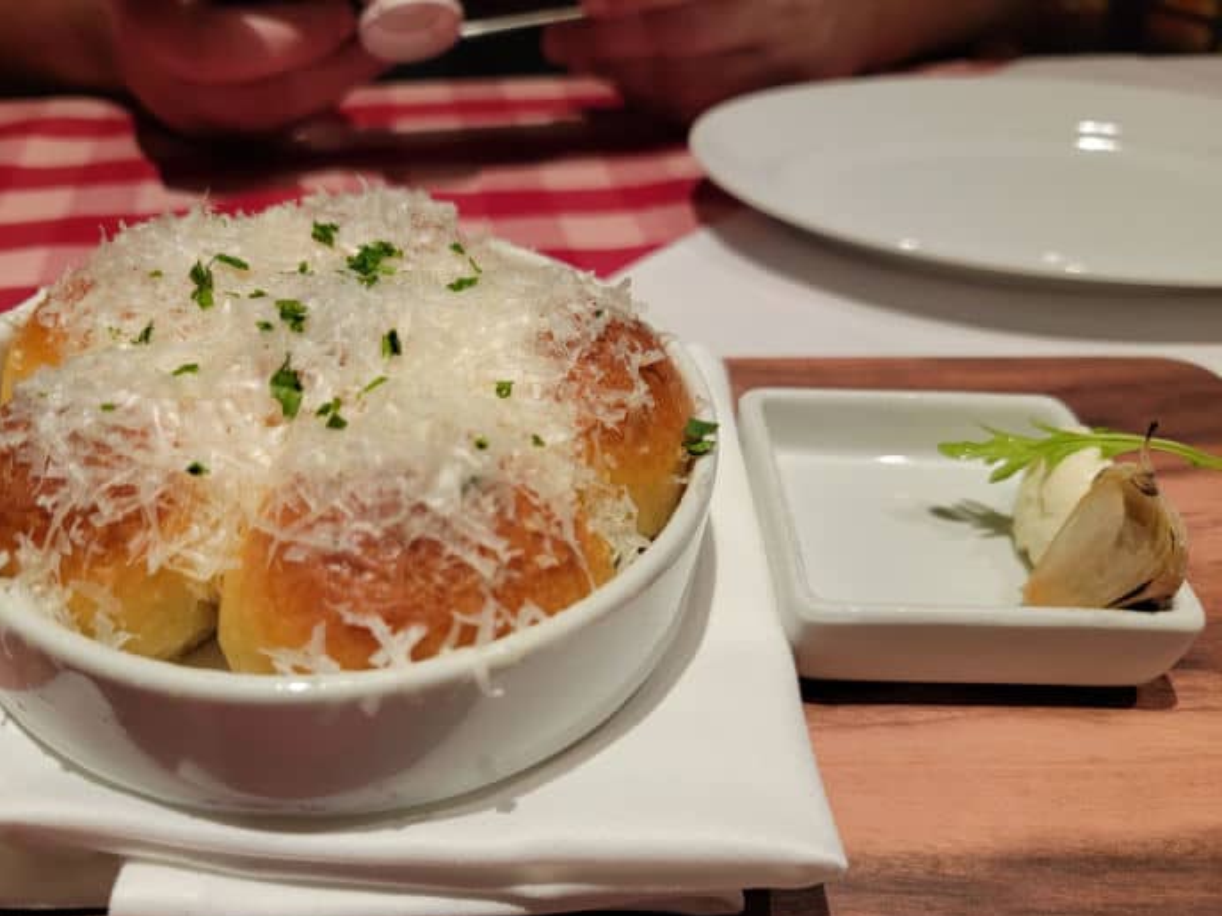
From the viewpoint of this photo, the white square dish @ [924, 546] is 32.3 cm away.
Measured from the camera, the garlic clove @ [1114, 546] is 28.1 cm away.
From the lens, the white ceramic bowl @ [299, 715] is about 21.6 cm away.
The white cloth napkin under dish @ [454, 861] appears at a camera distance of 23.0 cm.
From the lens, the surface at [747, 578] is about 29.1 cm away.
